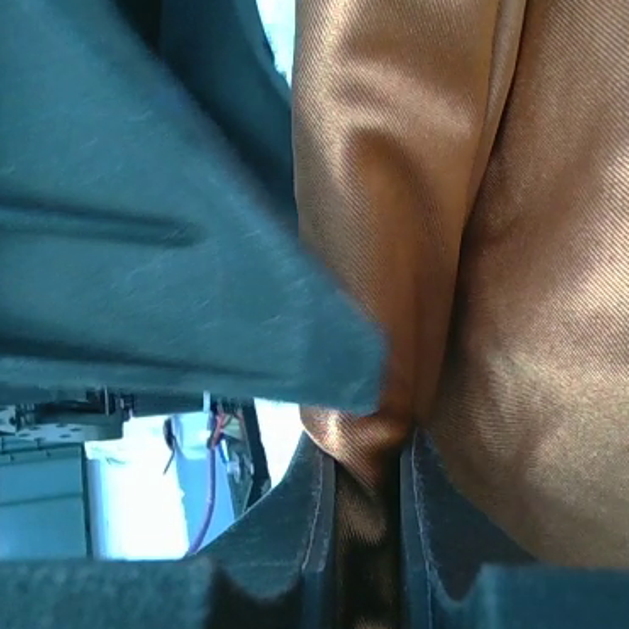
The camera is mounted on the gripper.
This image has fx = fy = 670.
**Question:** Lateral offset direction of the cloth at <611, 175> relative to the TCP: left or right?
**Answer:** Right

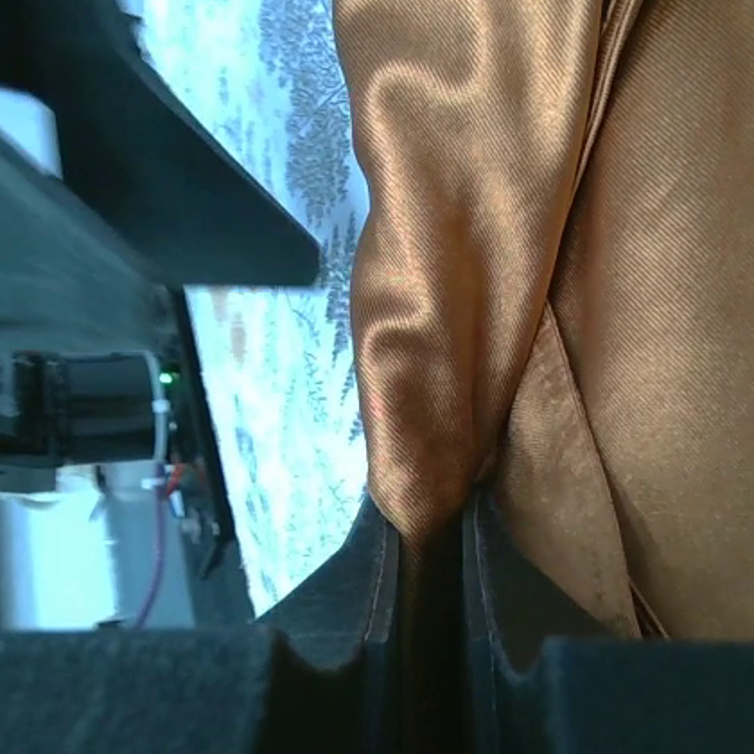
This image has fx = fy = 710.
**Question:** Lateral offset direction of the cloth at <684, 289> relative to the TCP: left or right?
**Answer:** Right

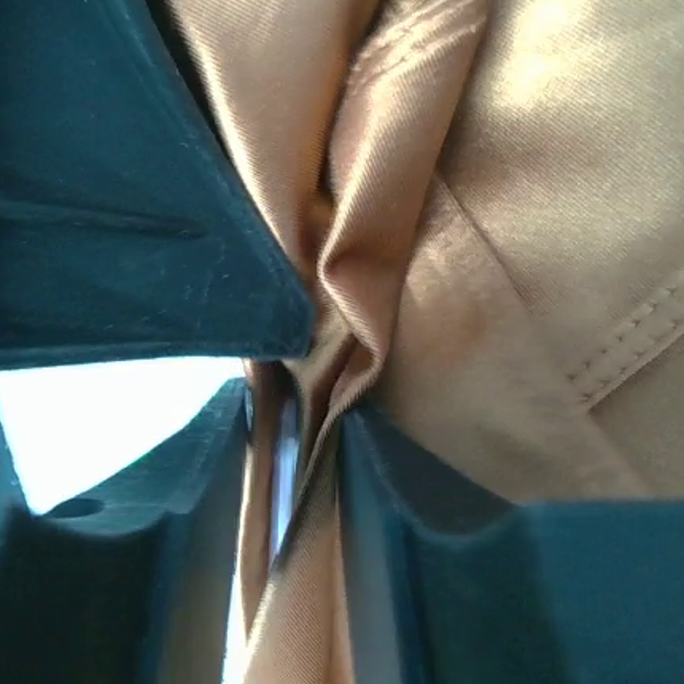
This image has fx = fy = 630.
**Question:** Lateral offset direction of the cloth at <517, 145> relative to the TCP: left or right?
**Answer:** Right

